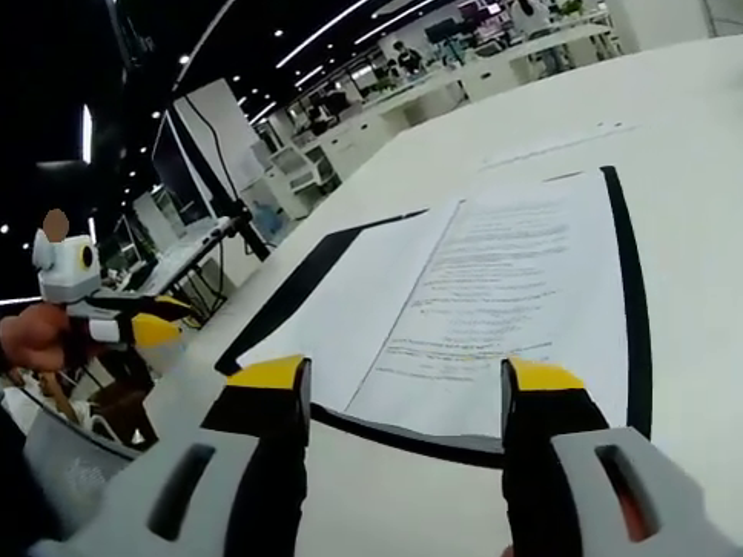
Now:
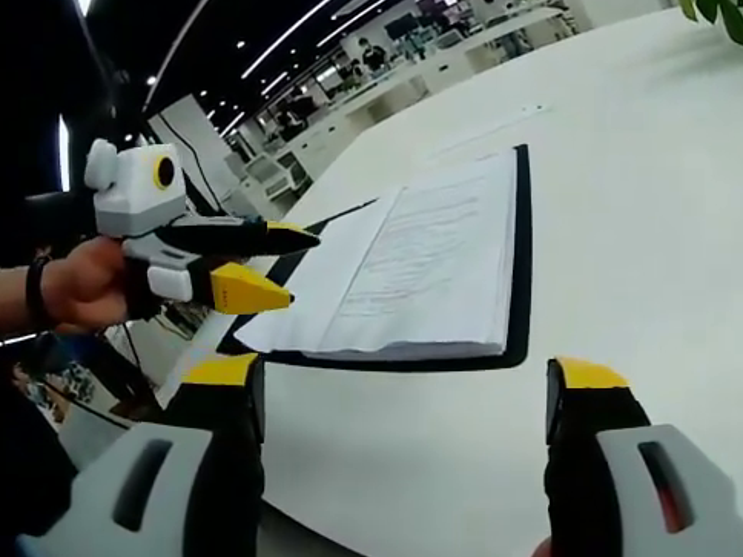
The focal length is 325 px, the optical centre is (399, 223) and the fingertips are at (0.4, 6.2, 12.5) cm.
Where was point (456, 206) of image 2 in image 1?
[539, 232]
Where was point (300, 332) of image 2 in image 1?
[325, 374]
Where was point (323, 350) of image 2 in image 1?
[359, 411]
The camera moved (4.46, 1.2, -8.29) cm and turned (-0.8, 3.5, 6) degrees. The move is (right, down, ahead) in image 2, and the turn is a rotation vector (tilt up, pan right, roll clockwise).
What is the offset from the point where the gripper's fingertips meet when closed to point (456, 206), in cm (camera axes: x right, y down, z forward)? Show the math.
Same point in image 1: (539, 232)
Lens distortion: too large to triangulate
Estimated depth ≈ 37.0 cm
Right of the camera = (x − centre x) × depth / focal length = (456 − 399) × 37.0 / 325 = 6.5 cm
Down from the camera = (y − centre y) × depth / focal length = (206 − 223) × 37.0 / 325 = -1.9 cm
From the fingertips = (right, down, depth) − fingertips = (6.5, -1.9, 37.0) − (0.4, 6.2, 12.5) = (6.1, -8.1, 24.5) cm
If I closed now, would that point be between the fingertips? no
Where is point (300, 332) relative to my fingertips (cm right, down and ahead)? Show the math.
Same point in image 1: (325, 374)
Lens distortion: too large to triangulate
Estimated depth ≈ 34.0 cm
Right of the camera ≈ -11.1 cm
Down from the camera ≈ 12.2 cm
From the fingertips = (right, down, depth) − fingertips = (-11.1, 12.2, 34.0) − (0.4, 6.2, 12.5) = (-11.5, 6.0, 21.5) cm
If I closed now, would that point be between the fingertips? no
